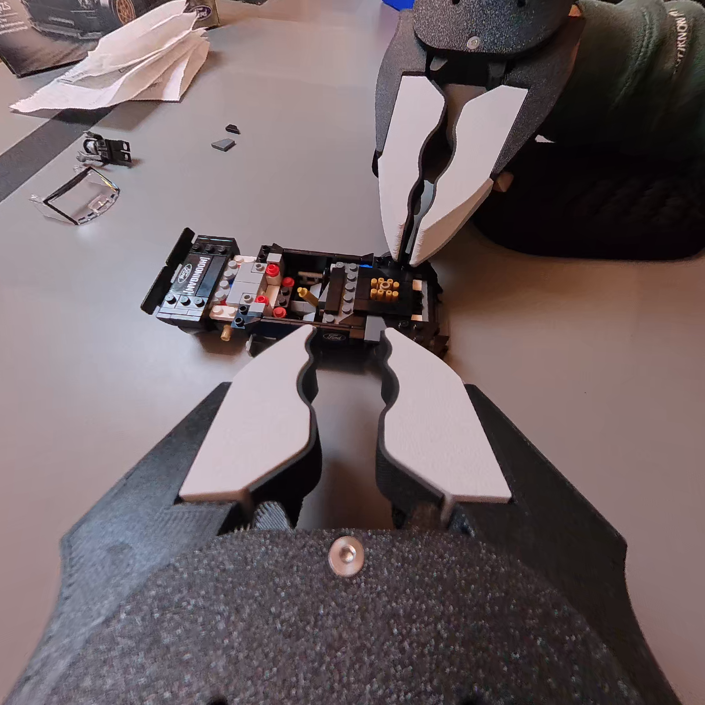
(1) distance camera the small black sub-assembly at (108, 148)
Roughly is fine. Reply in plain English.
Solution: About 258 mm from the camera.
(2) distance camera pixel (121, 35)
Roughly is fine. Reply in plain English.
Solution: About 289 mm from the camera.
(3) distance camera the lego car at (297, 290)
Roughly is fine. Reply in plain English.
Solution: About 172 mm from the camera.
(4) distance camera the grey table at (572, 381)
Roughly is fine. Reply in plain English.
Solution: About 175 mm from the camera.
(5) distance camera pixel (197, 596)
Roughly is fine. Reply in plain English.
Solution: About 44 mm from the camera.
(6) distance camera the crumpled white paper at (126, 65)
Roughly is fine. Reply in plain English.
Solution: About 294 mm from the camera.
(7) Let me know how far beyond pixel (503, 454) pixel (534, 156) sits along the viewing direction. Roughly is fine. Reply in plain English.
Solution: Approximately 182 mm.
